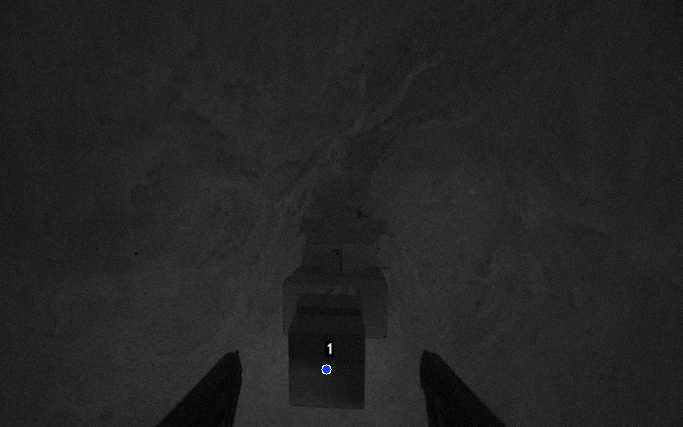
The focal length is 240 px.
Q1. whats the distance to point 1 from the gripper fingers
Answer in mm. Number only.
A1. 5

